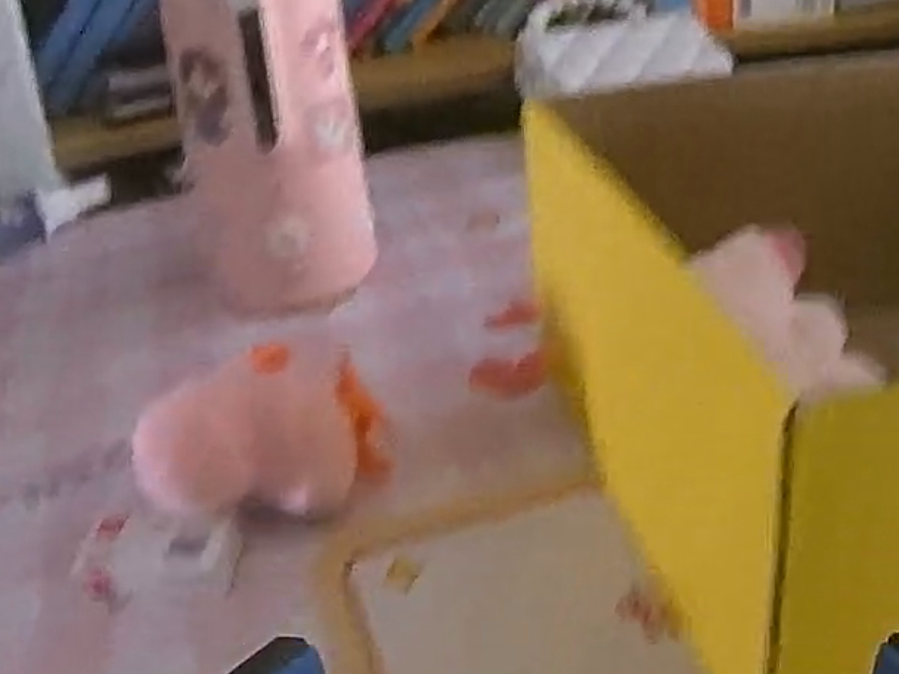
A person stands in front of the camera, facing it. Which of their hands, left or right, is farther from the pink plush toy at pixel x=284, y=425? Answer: left
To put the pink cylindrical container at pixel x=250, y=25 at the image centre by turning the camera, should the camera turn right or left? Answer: left
